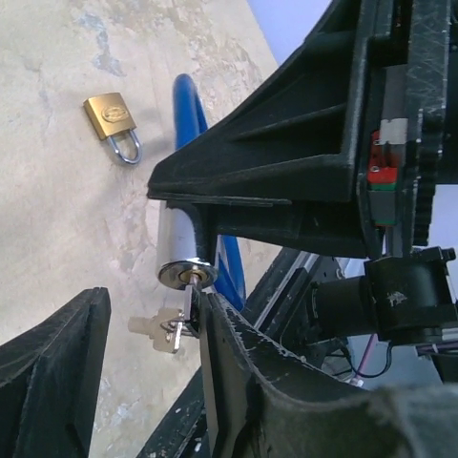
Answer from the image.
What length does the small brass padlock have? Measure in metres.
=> 0.058 m, roughly.
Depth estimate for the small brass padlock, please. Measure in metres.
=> 0.311 m from the camera.
